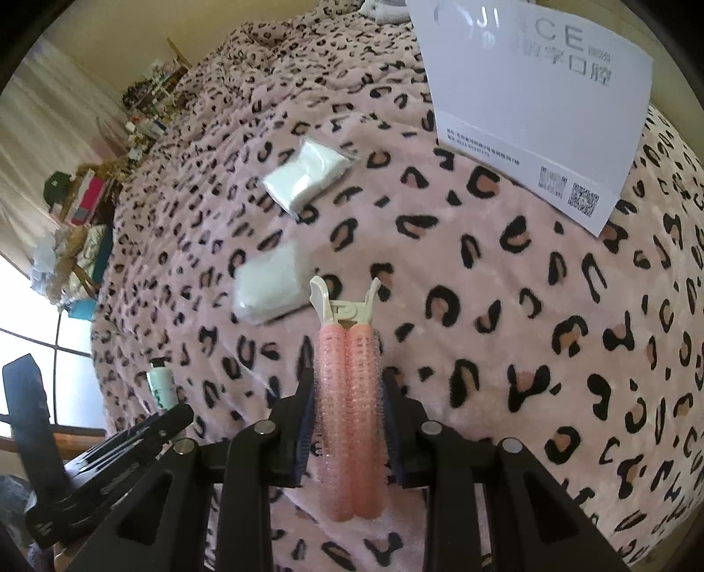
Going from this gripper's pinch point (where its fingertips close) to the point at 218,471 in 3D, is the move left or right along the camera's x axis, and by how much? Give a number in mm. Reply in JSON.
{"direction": "left", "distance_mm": 40}

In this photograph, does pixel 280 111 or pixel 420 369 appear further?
pixel 280 111

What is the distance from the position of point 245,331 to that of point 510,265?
27.4 centimetres

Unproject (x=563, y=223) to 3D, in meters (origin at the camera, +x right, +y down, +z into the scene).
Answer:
(0.195, -0.072, 0.177)

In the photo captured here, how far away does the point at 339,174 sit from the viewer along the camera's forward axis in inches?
11.39

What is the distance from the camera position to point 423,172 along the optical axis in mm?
248

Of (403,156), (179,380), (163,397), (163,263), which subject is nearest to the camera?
(163,397)

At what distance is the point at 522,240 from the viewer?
0.192 meters

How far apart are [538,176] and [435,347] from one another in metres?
0.178

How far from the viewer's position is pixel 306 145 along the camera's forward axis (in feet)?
0.943

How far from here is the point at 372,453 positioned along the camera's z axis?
9.3 cm

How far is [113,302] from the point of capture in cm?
48.0

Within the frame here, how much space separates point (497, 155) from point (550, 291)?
0.433 ft

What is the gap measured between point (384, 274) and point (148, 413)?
0.451m

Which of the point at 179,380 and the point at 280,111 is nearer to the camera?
the point at 179,380

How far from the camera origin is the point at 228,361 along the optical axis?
0.295 metres

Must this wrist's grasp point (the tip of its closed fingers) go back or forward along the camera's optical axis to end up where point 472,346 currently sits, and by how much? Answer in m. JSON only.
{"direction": "forward", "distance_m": 0.067}

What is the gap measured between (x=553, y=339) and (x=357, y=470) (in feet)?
0.610

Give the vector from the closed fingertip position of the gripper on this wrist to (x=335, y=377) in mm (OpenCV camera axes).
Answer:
(-5, -8, -25)

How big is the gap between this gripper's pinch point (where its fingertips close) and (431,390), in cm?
10.3

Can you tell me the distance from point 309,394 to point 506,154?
0.247 m

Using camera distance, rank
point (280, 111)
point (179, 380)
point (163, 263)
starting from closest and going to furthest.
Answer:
point (179, 380) → point (280, 111) → point (163, 263)

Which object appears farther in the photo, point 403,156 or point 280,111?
point 280,111

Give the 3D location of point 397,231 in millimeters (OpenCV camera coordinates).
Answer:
(48, -68, 244)

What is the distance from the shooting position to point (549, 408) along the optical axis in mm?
159

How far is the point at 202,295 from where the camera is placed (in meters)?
0.343

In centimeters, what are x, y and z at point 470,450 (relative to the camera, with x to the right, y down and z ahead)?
(3.9, 4.5, 6.9)
